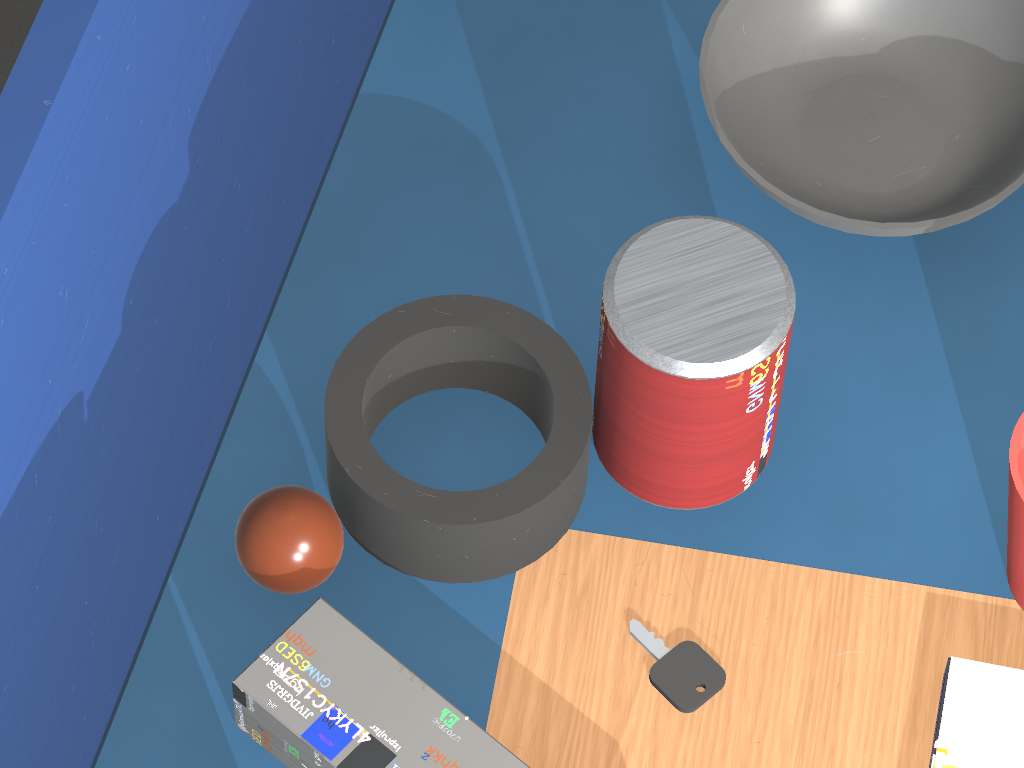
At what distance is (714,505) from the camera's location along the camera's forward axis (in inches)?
58.18

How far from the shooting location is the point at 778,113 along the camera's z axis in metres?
1.578

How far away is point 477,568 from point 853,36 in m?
0.311

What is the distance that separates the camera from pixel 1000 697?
1.422 metres

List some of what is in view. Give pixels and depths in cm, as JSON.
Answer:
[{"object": "bowl", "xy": [871, 107], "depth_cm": 158.1}, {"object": "ball", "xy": [289, 539], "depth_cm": 142.4}]

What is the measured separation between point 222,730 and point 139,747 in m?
0.033

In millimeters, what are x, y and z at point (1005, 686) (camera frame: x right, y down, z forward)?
(191, 117, 1425)

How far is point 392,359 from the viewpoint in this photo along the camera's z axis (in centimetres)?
146.9

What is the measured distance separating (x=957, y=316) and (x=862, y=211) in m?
0.062

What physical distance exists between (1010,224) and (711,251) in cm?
19.6

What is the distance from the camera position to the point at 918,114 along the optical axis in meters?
1.580

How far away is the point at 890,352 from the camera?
4.994 ft

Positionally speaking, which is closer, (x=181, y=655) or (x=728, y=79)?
(x=181, y=655)

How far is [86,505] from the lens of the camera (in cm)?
158.7

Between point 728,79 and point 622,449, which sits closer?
point 622,449

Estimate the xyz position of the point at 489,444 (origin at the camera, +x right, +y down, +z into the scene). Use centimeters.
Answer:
(-0.9, 2.5, 149.5)

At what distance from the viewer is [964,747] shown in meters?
1.411

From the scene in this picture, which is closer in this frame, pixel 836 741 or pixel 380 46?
pixel 836 741
